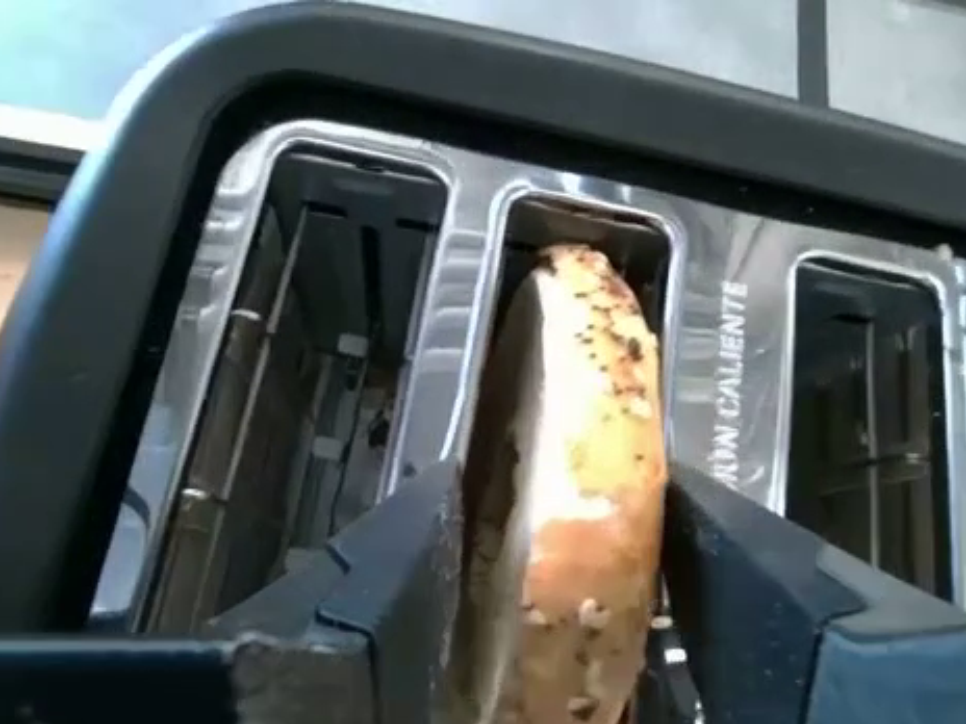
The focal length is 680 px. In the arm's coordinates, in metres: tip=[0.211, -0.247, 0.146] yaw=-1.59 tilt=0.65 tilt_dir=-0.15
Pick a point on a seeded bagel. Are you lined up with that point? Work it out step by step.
Seeded bagel: pixel (581, 448)
Going straight down, the gripper lands at: (560, 493)
Offset right in the picture ≈ 0.000 m
Offset up in the picture ≈ 0.004 m
Picture right, in the arm's axes = (cos(yaw), sin(yaw)) = (cos(-1.59), sin(-1.59)) = (-0.019, -1.000)
Picture up, in the arm's axes = (-sin(yaw), cos(yaw)) = (1.000, -0.019)
Move = offset right × picture right + offset up × picture up = 0.000 × (-0.019, -1.000) + 0.004 × (1.000, -0.019) = (0.004, 0.000) m
New position = tip + move = (0.211, -0.247) + (0.004, 0.000) = (0.215, -0.247) m
Distance to move = √(0.004² + 0.000²) = 0.004 m
Lined up (within 0.02 m)? 0.004 < 0.02, so yes
